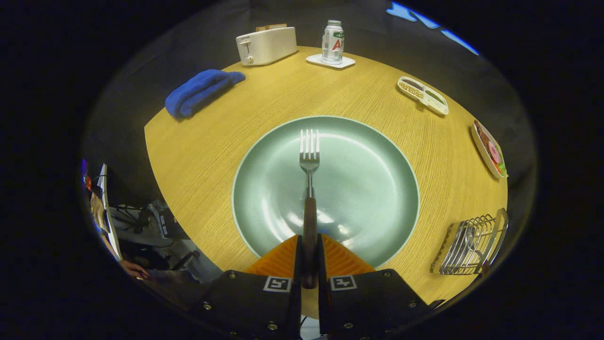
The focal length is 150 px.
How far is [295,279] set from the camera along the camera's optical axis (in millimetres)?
72

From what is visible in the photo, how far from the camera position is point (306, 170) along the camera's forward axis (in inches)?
7.00

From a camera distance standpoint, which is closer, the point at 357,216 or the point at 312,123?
the point at 357,216

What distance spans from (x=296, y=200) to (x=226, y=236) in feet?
0.331

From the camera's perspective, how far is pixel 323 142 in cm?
19.5

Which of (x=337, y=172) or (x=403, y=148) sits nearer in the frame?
(x=337, y=172)

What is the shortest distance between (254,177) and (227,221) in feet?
0.237

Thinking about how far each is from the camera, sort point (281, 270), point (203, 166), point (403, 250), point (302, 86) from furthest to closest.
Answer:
1. point (302, 86)
2. point (203, 166)
3. point (403, 250)
4. point (281, 270)

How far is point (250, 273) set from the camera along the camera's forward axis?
76 mm

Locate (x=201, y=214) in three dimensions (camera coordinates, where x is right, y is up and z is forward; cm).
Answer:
(-14.2, -5.9, 16.9)

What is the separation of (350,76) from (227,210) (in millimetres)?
417

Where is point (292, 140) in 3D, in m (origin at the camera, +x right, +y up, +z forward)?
(-0.017, 0.051, 0.190)

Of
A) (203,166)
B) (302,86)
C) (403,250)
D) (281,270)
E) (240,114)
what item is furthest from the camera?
(302,86)

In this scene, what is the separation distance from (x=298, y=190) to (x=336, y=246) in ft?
0.272

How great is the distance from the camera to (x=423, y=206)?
0.161 metres

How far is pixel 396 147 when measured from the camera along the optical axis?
16.8 cm

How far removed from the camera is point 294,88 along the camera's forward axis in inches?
10.68

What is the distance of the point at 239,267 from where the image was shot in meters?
0.140

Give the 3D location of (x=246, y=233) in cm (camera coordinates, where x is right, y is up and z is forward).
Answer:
(-5.7, -6.3, 13.2)

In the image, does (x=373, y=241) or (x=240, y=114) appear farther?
(x=240, y=114)

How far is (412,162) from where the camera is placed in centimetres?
19.0

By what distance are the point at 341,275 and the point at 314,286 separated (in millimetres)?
43

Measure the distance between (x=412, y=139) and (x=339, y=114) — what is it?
13.3 cm
